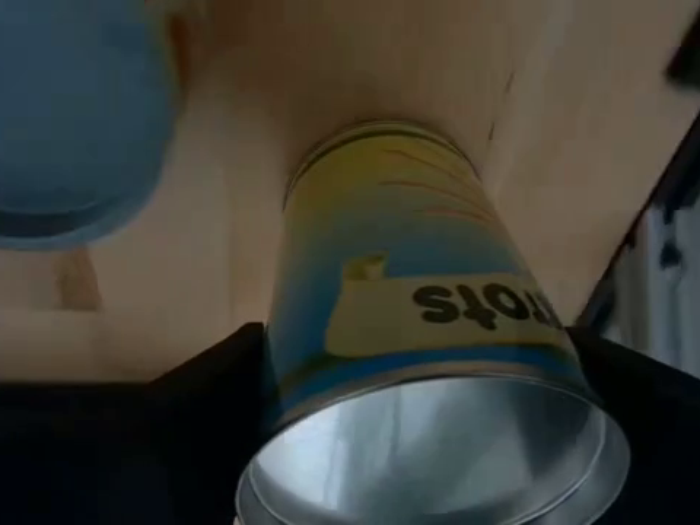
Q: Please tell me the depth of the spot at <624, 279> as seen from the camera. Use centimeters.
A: 18.4cm
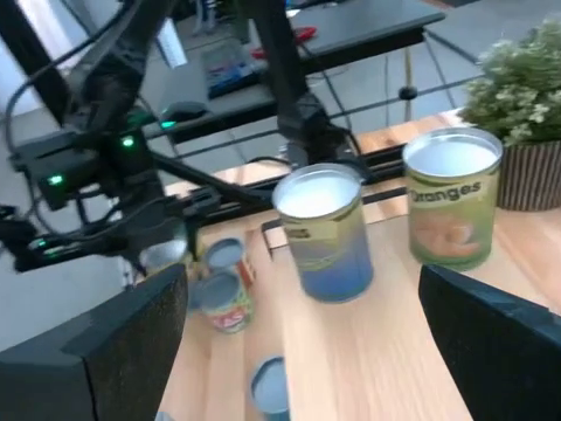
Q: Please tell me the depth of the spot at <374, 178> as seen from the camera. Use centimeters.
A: 66.8cm
